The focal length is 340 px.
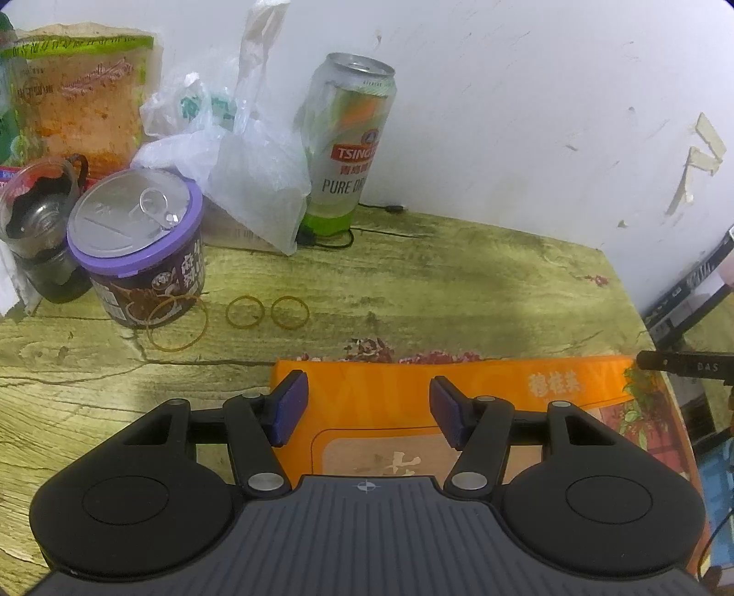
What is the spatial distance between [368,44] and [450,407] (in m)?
0.27

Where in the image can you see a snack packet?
[83,92]

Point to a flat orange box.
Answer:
[505,390]

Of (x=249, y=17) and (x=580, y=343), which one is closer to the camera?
(x=249, y=17)

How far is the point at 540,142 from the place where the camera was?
32.3 cm

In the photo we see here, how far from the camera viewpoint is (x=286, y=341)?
0.820ft

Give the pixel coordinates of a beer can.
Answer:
(349, 142)

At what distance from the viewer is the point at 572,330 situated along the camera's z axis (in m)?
0.35

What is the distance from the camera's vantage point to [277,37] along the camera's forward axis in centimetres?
20.6

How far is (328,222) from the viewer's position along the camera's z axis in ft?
0.99

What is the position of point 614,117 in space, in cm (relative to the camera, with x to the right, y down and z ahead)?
(29.7, -22.1, 28.9)

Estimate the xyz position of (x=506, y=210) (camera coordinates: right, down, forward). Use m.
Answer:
(0.178, -0.116, 0.406)

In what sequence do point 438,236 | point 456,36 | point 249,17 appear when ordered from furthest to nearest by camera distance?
point 438,236
point 456,36
point 249,17

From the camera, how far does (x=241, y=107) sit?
0.17 m

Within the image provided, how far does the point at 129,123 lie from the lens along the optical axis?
8.97 inches

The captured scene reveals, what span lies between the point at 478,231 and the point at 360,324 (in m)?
0.22

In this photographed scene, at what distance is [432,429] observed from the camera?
0.571 ft

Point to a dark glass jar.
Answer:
(37,229)

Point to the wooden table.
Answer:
[436,284]

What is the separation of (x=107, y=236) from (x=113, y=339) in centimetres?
8.5

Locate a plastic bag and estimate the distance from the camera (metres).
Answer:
(239,151), 0.192 metres

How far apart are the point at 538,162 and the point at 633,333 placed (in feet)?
0.94

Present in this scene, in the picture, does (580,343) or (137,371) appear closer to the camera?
(137,371)
